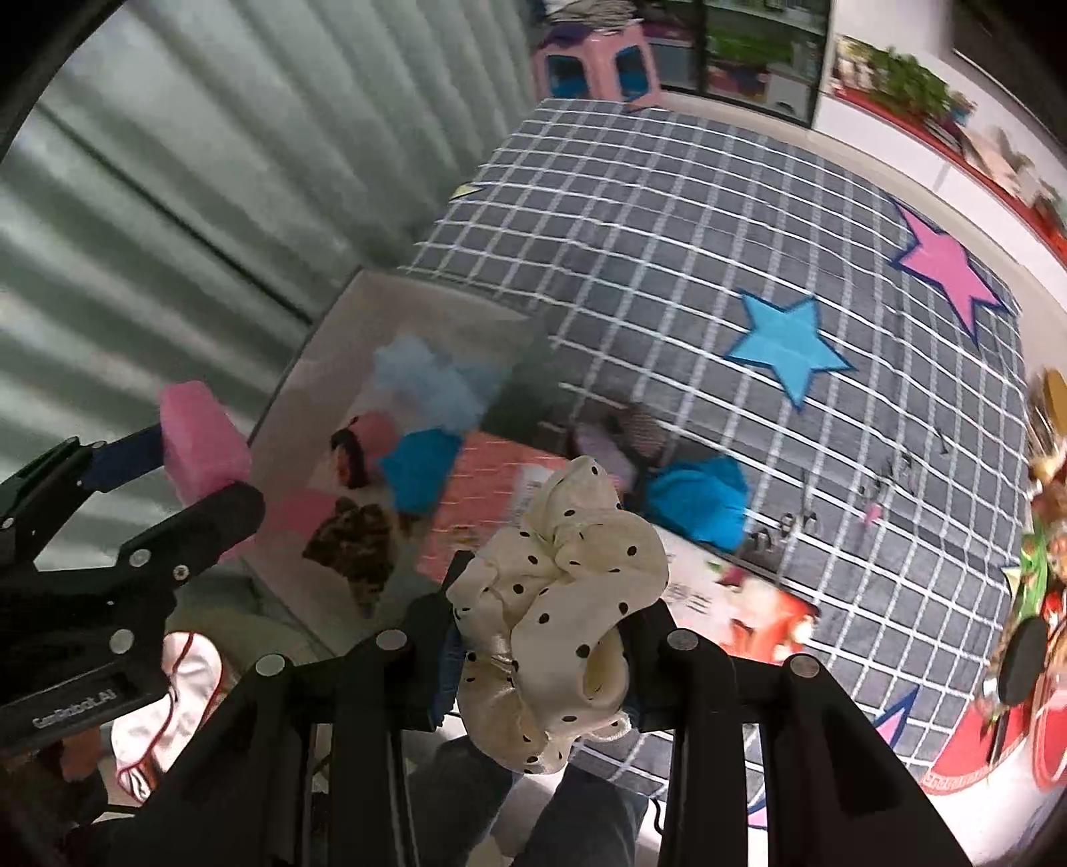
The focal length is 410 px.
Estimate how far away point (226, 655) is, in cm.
57.6
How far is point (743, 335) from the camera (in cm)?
33.0
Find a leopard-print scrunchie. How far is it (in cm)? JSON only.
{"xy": [354, 534], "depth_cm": 29.6}
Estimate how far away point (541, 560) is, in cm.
9.6
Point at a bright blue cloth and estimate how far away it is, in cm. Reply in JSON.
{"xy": [421, 474], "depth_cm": 29.5}
